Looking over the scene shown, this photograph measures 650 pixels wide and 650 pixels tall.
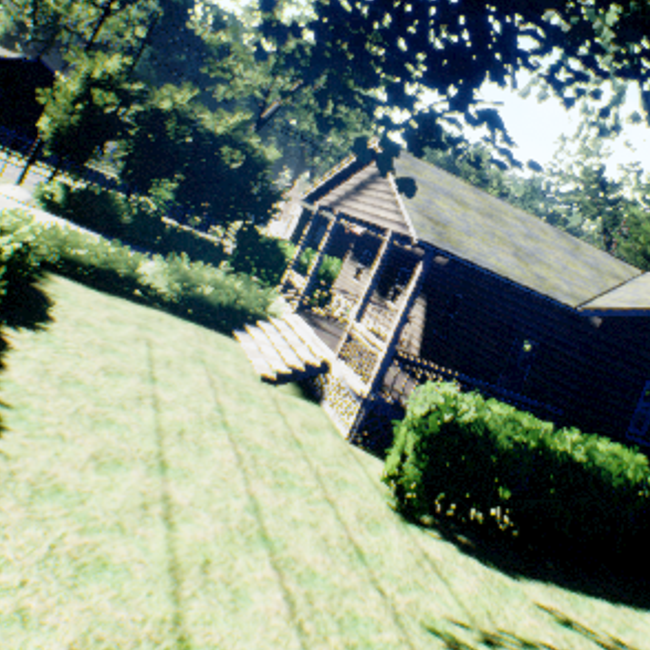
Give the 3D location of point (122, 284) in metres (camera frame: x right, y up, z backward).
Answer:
(-5.32, 1.34, -21.23)

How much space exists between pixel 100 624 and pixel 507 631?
5320 mm

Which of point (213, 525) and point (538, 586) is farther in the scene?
point (538, 586)

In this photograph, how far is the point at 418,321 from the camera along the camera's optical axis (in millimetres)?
25945

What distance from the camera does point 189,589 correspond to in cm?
846

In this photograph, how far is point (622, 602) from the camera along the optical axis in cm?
1260

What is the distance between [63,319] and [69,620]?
1022 centimetres

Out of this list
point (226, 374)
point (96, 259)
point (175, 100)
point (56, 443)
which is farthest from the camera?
point (175, 100)

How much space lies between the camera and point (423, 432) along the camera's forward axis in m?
12.6

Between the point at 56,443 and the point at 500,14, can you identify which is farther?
the point at 56,443

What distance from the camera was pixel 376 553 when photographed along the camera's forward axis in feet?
35.9

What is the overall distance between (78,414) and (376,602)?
5.32 m

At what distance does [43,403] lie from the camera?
1186 cm

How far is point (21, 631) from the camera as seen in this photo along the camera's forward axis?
703cm

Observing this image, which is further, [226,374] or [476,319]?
[476,319]

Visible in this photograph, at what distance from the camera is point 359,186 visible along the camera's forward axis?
2114 cm

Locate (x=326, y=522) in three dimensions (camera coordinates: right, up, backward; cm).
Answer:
(15, -282, -1136)

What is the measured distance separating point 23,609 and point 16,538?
1144 millimetres

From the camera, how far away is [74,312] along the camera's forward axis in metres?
17.5

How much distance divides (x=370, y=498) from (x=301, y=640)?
16.0ft

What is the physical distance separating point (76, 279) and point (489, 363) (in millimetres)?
11605

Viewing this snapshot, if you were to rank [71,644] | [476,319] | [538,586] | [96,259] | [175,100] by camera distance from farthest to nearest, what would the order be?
1. [175,100]
2. [476,319]
3. [96,259]
4. [538,586]
5. [71,644]

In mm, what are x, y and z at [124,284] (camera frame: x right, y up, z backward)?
(-5362, 1361, -21604)
